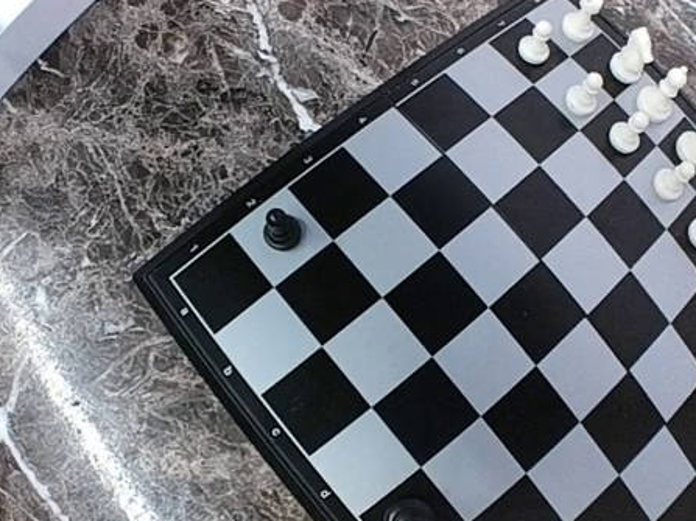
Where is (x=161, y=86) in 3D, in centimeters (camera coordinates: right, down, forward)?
(-9.8, -9.5, 26.4)

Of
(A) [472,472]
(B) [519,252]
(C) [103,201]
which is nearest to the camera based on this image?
(A) [472,472]

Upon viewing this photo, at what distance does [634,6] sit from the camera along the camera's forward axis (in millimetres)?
281

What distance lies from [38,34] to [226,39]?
0.382 feet

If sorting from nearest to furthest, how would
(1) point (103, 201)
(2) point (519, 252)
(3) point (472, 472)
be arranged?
1. (3) point (472, 472)
2. (2) point (519, 252)
3. (1) point (103, 201)

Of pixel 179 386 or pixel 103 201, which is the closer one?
pixel 179 386

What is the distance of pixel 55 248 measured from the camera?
24.1 cm

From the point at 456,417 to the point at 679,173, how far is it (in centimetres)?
15.2

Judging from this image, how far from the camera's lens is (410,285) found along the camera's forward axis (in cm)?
21.9

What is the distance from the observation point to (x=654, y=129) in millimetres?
239

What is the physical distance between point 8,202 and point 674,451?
35.5 centimetres

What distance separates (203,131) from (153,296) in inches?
3.54

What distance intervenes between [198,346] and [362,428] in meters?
0.075

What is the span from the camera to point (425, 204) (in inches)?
8.97

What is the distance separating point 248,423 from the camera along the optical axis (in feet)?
0.669

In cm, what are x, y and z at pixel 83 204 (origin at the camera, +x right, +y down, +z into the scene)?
(-13.3, -3.0, 24.7)

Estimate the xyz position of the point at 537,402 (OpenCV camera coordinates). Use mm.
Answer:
(79, 57, 206)

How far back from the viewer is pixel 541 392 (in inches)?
8.14

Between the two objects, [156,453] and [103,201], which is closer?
[156,453]

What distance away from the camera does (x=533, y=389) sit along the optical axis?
207 millimetres

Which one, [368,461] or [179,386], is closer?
[368,461]

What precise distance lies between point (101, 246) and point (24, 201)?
0.059 metres

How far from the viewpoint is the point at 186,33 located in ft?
0.896
